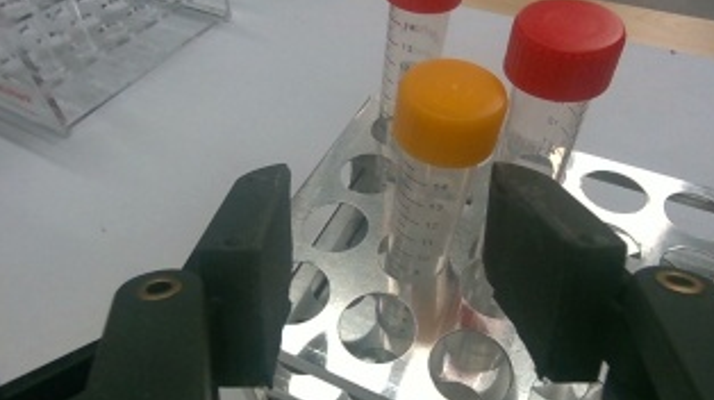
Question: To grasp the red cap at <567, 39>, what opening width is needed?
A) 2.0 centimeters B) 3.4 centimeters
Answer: A

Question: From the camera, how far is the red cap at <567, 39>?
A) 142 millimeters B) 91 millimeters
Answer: B

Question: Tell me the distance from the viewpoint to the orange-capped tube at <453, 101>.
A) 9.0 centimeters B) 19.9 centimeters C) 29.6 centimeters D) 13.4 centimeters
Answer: A

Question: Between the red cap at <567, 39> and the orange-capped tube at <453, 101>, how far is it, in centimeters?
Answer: 2.4 centimeters

